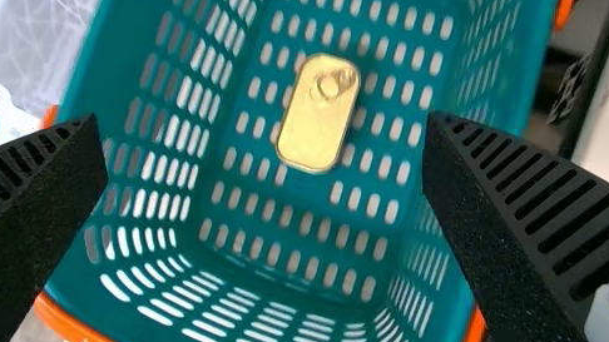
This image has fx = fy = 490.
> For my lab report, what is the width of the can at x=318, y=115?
5.5 centimeters
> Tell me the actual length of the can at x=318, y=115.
10.5 centimeters
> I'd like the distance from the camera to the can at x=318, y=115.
43.1 centimeters
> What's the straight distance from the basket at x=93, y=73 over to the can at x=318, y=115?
19.5 centimeters
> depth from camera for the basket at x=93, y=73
30.5 centimeters
